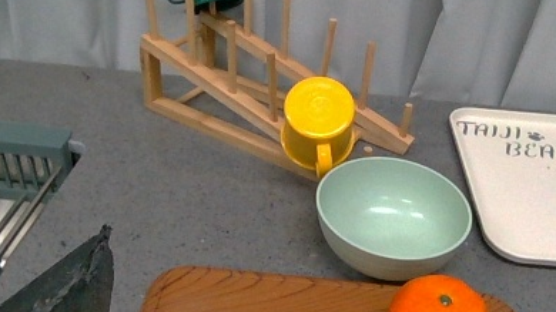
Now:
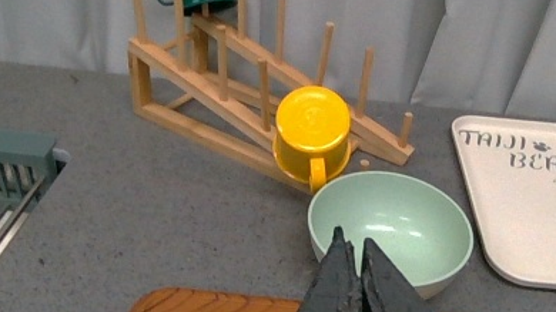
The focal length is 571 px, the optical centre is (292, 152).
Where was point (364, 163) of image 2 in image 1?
[368, 149]
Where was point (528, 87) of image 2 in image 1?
[522, 81]
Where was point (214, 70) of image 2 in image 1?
[222, 66]
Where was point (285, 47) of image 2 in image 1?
[290, 43]
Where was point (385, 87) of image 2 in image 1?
[385, 81]
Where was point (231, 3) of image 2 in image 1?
[237, 1]
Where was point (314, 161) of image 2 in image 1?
[320, 147]
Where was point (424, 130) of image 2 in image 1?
[423, 121]
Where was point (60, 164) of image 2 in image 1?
[75, 156]
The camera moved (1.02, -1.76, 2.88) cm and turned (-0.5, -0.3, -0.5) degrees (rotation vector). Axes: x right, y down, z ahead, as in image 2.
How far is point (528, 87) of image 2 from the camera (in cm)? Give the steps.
In image 1: (522, 81)
Lens distortion: small
Corrected for the turn = (522, 81) rotated by (0.5, 0.3, 0.5) degrees = (526, 78)
Disparity in y = 78 - 87 = -9 px, too small to triangulate
Estimated depth ~ 72.1 cm
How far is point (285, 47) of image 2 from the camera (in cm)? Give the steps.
In image 1: (290, 43)
Lens distortion: small
Corrected for the turn = (290, 43) rotated by (0.5, 0.3, 0.5) degrees = (294, 38)
Disparity in x = 294 - 285 = 9 px, too small to triangulate
Estimated depth ~ 73.5 cm
